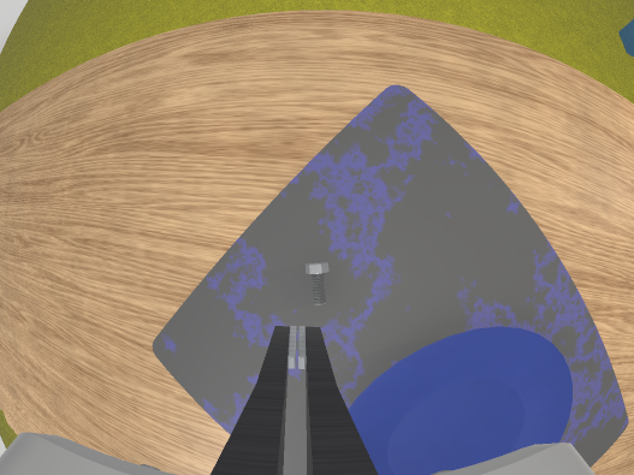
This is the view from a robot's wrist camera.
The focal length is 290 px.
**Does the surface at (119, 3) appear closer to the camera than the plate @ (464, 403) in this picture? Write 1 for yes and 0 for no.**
0

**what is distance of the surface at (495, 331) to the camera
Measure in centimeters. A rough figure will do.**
Looks like 19 cm.

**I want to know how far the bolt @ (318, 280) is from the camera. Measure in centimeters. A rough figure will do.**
Somewhere near 21 cm.

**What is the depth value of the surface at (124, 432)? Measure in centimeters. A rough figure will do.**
The surface at (124, 432) sits about 26 cm away.

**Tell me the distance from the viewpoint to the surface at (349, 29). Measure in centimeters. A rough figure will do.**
Looks like 23 cm.

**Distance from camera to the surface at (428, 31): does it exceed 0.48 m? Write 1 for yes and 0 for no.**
0

